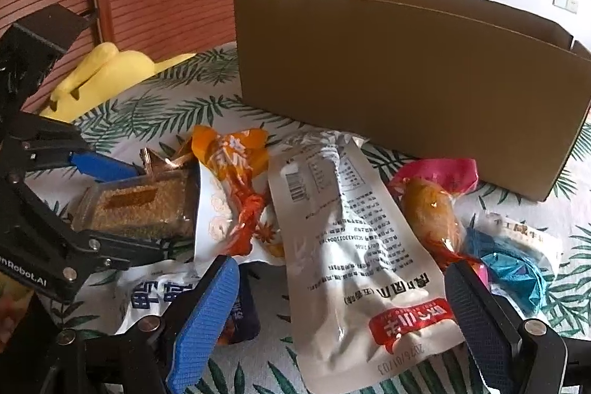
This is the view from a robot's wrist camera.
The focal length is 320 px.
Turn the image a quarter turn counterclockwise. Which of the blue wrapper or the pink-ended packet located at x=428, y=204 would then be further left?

the pink-ended packet

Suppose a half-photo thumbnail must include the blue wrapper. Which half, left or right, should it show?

right

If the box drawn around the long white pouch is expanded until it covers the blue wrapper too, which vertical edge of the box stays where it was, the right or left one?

left

